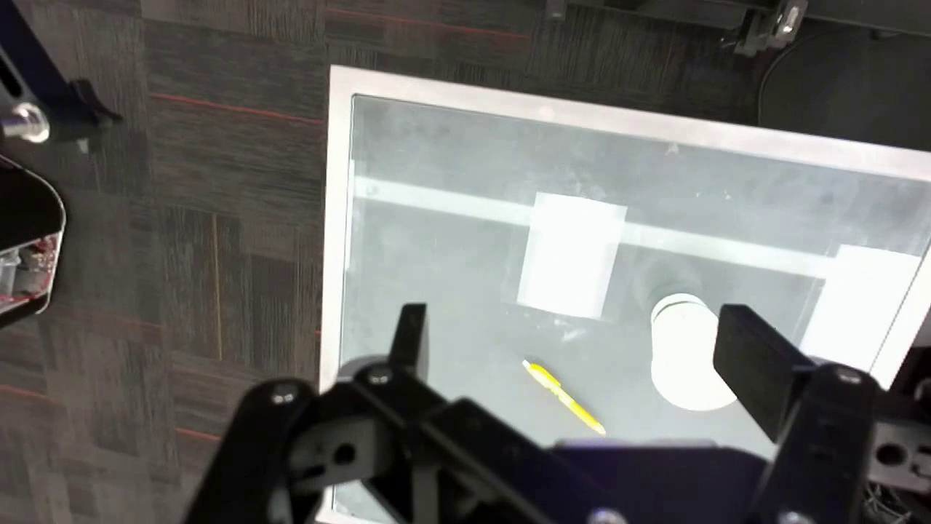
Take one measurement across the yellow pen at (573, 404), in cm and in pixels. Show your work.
True size ≈ 14.5 cm
Endpoints: (524, 359), (605, 433)
Size in pixels = sqrt((605 - 524)^2 + (433 - 359)^2) = 110 px
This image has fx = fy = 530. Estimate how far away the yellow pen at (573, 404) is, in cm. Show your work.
Depth = focal length * true size / size in pixels = 530 * 14.5 / 110 = 69.9 cm
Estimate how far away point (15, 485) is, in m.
2.37
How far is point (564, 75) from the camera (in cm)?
140.9
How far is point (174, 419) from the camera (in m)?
2.07
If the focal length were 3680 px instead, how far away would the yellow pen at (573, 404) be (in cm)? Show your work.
Depth = focal length * true size / size in pixels = 3680 * 14.5 / 110 = 485.1 cm
